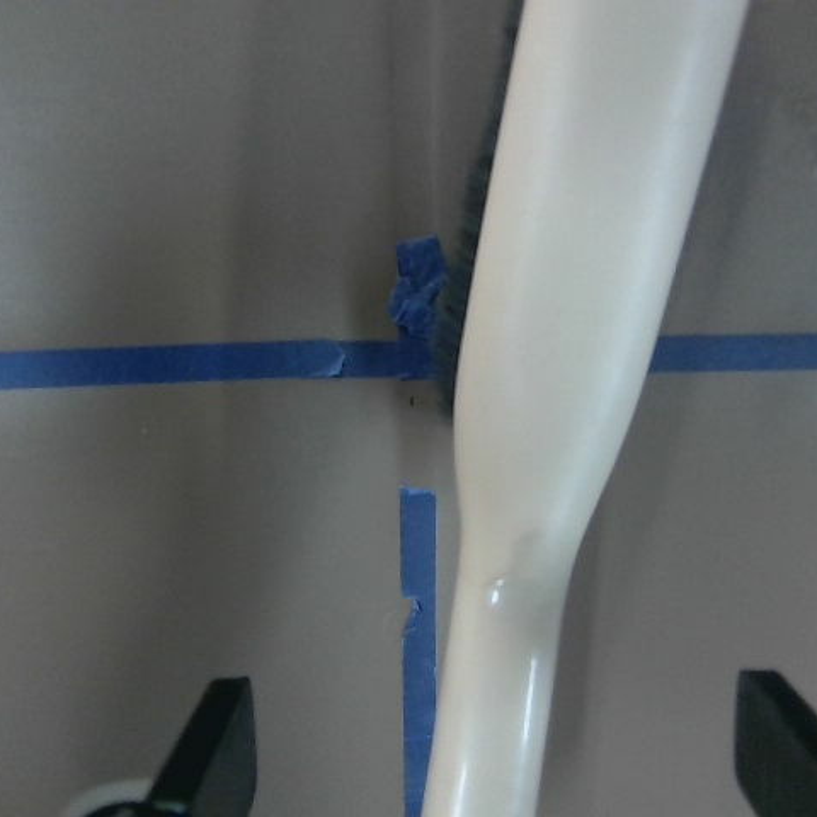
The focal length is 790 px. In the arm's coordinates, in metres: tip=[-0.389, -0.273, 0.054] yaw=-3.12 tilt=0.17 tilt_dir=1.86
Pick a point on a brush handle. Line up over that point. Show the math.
Brush handle: at (618, 80)
Where the gripper would land: (476, 620)
Gap right in the image ~ 0.025 m
Gap up in the image ~ 0.116 m
Image right, in the arm's axes = (cos(yaw), sin(yaw)) = (cos(-3.12), sin(-3.12)) = (-1.000, -0.022)
Image up, in the arm's axes = (-sin(yaw), cos(yaw)) = (0.022, -1.000)
Move = gap right * image right + gap up * image up = 0.025 * (-1.000, -0.022) + 0.116 * (0.022, -1.000) = (-0.022, -0.117) m
New position = tip + move = (-0.389, -0.273) + (-0.022, -0.117) = (-0.411, -0.390) m
Length of the move = sqrt((-0.022)**2 + (-0.117)**2) = 0.119 m
Lined up before moving (within 0.02 m)? 0.119 >= 0.02, so no
